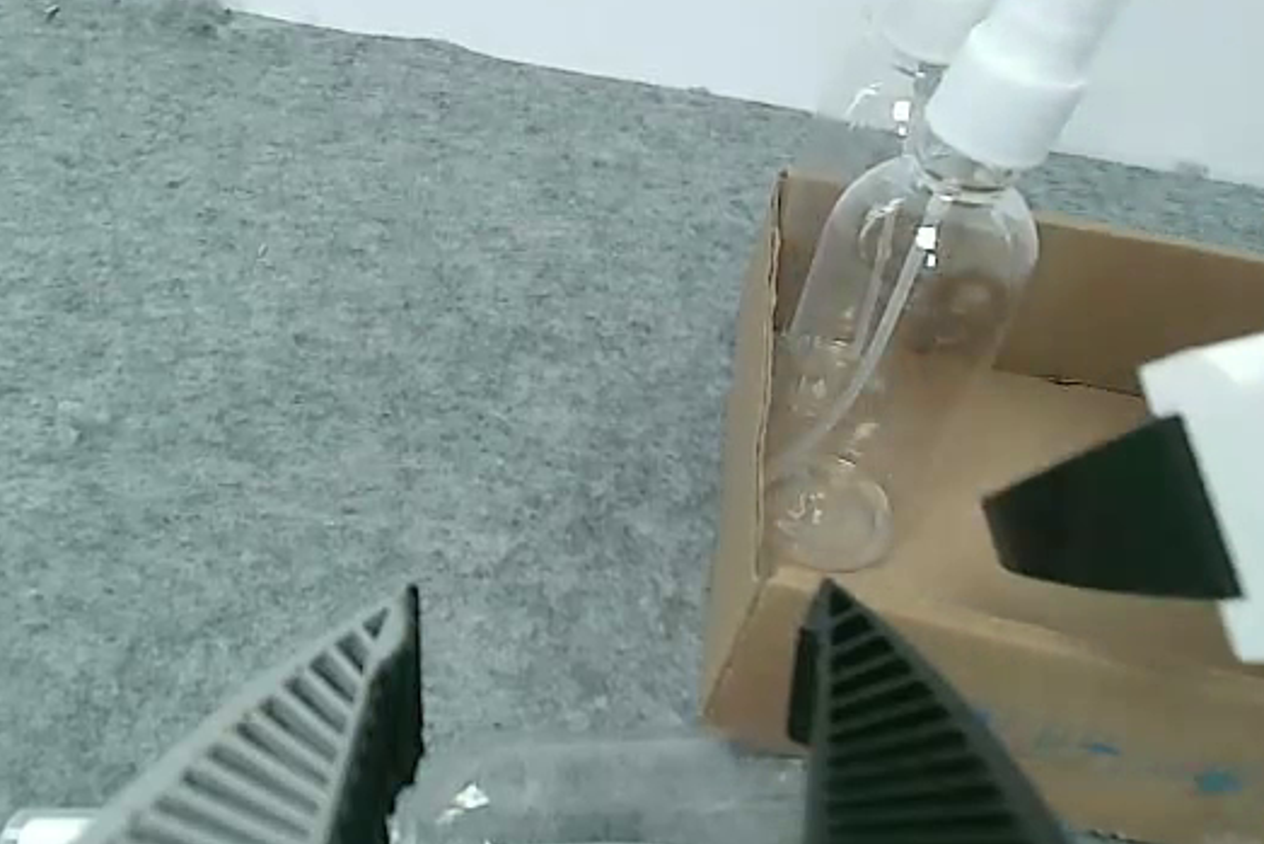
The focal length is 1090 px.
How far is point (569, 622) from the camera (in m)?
0.251
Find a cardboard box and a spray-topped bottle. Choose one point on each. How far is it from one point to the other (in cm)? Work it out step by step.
Cardboard box: pixel (1161, 741), depth: about 20.1 cm
Spray-topped bottle: pixel (924, 252), depth: about 22.0 cm
Difference across the image: about 10.0 cm
Depth difference = 22.0 - 20.1 = 1.9 cm
Distance = sqrt(difference across the image^2 + depth difference^2) = sqrt(10.0^2 + 1.9^2) = 10.2 cm
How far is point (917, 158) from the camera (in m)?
0.213
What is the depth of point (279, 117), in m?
0.403
